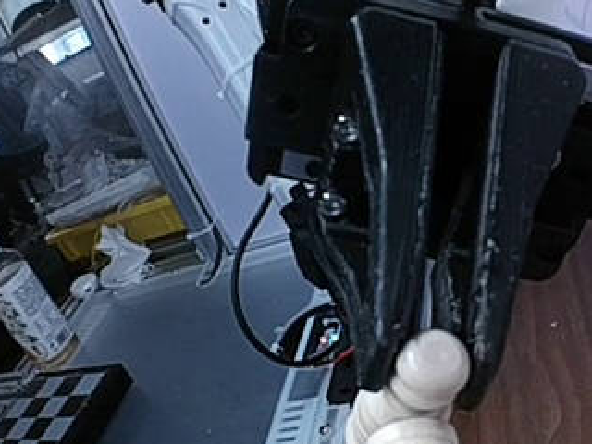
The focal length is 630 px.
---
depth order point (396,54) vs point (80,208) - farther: point (80,208)
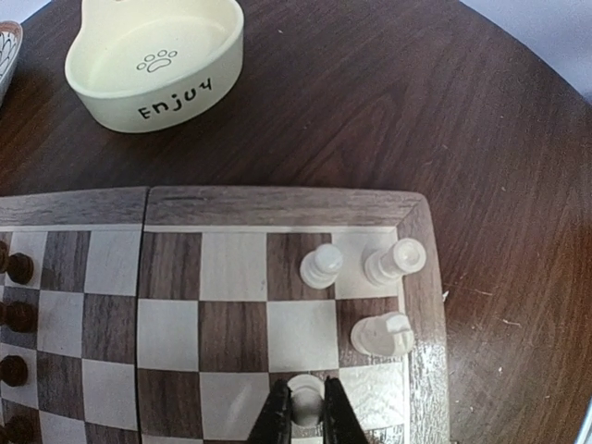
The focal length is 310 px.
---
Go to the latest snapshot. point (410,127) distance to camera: 8.0 inches
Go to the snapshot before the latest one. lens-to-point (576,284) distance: 18.7 inches
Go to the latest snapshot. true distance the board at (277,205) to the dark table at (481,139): 6.9 inches
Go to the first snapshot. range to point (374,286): 3.9 inches
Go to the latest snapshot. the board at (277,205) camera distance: 5.7 inches
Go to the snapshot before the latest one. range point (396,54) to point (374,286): 2.1 inches
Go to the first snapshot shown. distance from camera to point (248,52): 17.7 inches
